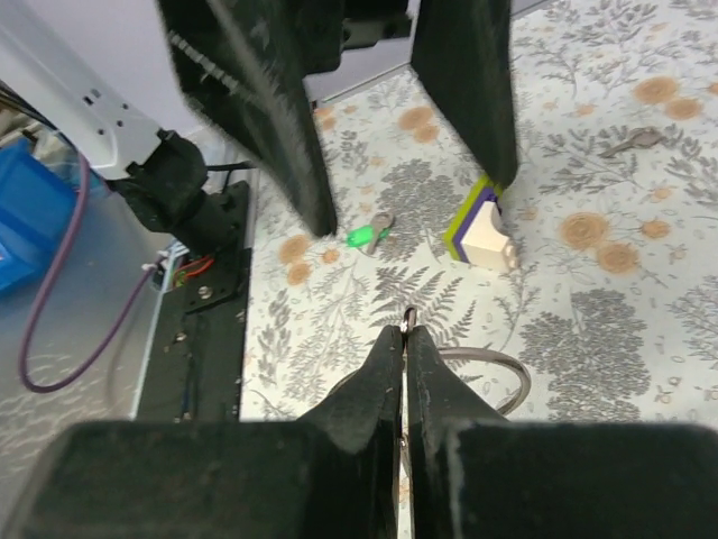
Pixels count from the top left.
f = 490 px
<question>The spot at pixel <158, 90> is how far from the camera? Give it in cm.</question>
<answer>The depth is 79.3 centimetres.</answer>
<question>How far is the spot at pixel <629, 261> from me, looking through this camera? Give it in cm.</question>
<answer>35.6 centimetres or so.</answer>
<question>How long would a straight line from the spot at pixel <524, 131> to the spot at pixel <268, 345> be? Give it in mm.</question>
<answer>Best guess: 338 millimetres.</answer>
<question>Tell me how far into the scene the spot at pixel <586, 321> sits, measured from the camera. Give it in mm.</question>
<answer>That's 345 millimetres.</answer>
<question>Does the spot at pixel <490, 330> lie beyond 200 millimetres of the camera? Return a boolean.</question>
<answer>true</answer>
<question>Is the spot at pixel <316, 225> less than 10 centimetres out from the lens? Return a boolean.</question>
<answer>false</answer>
